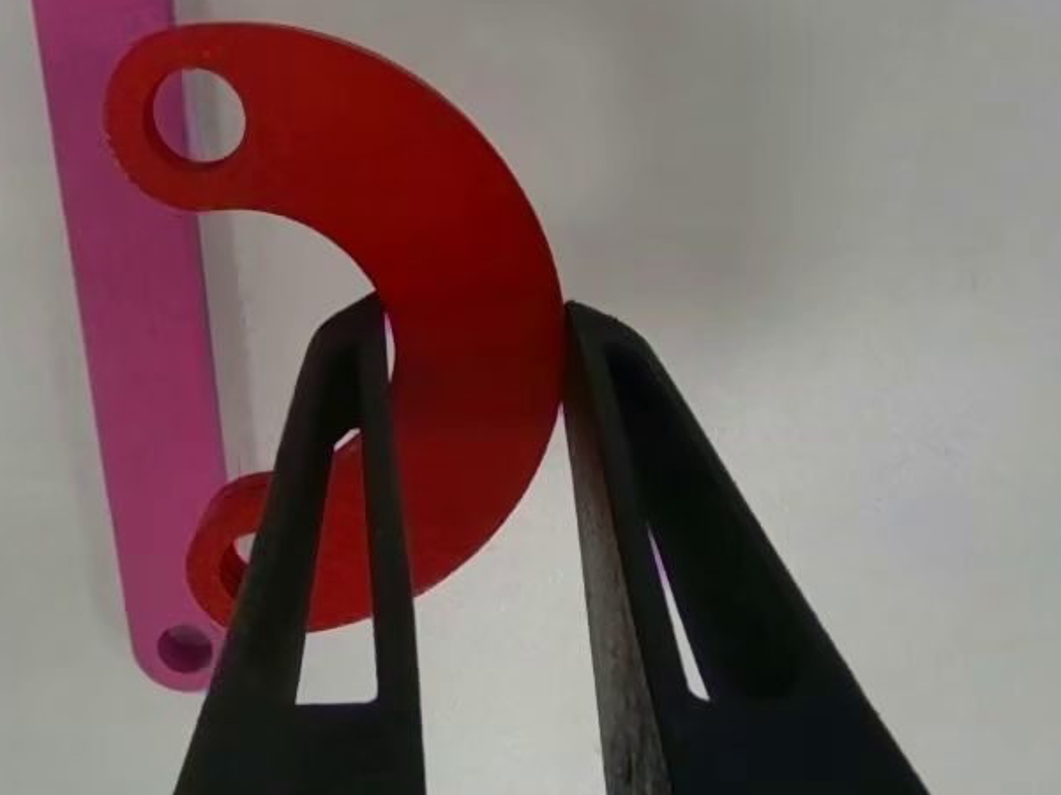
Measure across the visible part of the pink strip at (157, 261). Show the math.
Physical span ≈ 2.0 cm
Edge pixels: (73, 273), (203, 255)
Span in the image = √((203 − 73)² + (273 − 255)²) = 131 px
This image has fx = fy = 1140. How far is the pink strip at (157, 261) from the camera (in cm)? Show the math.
Distance = focal length × physical span ÷ span in the image = 1140 × 2.0 ÷ 131 = 17.4 cm
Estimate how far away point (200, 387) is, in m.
0.174
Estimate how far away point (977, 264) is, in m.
0.171
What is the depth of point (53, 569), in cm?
19.0
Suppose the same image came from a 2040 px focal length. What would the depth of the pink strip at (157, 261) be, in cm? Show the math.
Distance = focal length × physical span ÷ span in the image = 2040 × 2.0 ÷ 131 = 31.1 cm
